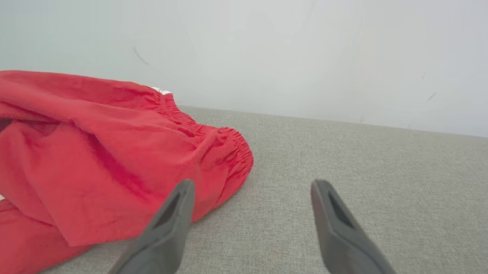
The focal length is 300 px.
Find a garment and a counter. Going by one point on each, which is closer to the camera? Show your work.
Garment: pixel (74, 161), depth ≈ 18.7 cm
Counter: pixel (467, 251), depth ≈ 23.5 cm
Comparison: 18.7 < 23.5
Closer: garment
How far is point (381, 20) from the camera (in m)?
0.48
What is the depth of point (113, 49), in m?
0.54
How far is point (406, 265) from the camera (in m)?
0.22
